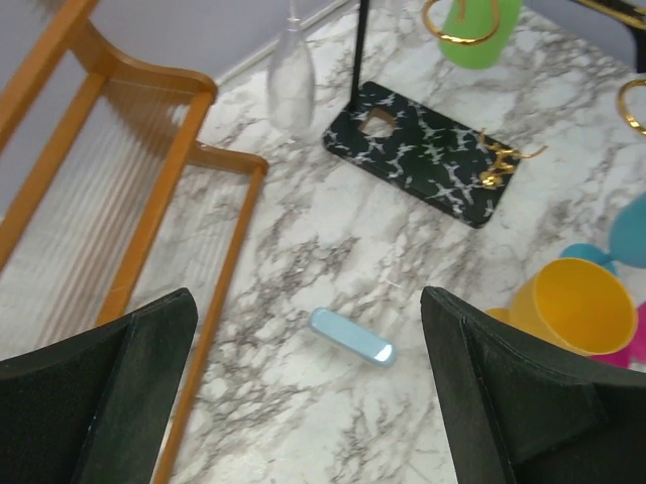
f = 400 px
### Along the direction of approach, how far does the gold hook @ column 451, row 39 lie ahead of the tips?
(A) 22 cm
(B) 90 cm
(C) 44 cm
(A)

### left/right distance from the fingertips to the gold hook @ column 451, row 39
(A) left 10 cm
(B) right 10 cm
(B)

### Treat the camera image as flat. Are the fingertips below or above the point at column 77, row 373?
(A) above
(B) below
(A)

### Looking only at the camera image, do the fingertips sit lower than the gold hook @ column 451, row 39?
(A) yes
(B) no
(A)

